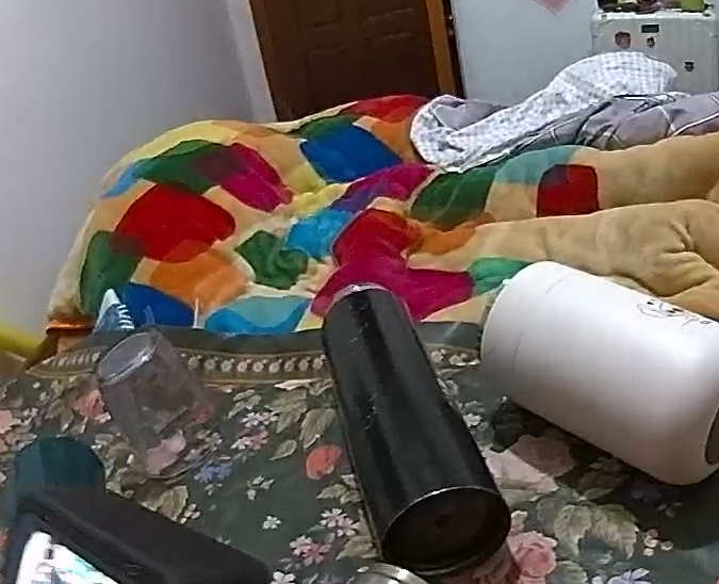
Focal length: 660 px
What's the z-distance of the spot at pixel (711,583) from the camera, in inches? 9.5in.
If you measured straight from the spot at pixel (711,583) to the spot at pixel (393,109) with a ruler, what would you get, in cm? 104.9cm.
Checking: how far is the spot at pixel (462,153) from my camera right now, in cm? 99.4cm.
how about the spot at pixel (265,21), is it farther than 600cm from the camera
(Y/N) N.
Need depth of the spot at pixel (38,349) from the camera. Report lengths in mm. 946mm.
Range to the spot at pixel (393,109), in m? 1.178m.
